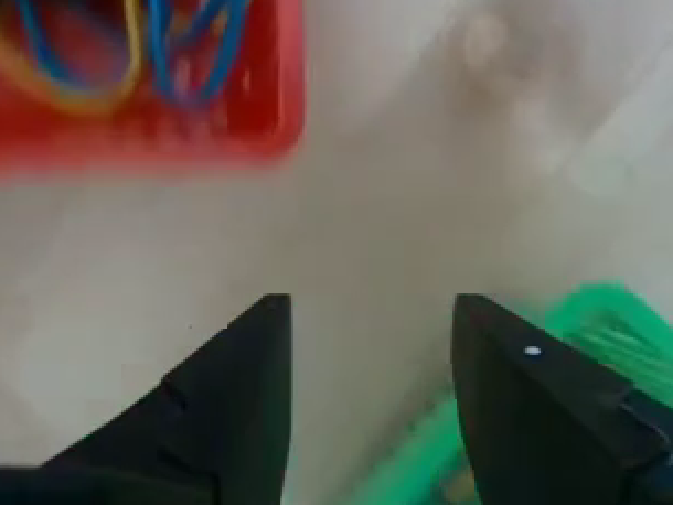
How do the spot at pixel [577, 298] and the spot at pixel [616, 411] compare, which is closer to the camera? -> Of the spot at pixel [577, 298] and the spot at pixel [616, 411], the one in front from the camera's view is the spot at pixel [616, 411].
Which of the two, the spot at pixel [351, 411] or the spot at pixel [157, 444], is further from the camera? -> Of the spot at pixel [351, 411] and the spot at pixel [157, 444], the more remote from the camera is the spot at pixel [351, 411].
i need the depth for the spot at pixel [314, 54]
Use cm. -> From where the picture was taken, the spot at pixel [314, 54] is about 17.9 centimetres away.
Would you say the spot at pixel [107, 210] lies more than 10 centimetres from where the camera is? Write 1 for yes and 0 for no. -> 1
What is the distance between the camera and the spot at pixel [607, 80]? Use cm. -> The picture puts the spot at pixel [607, 80] at a depth of 18.0 centimetres.
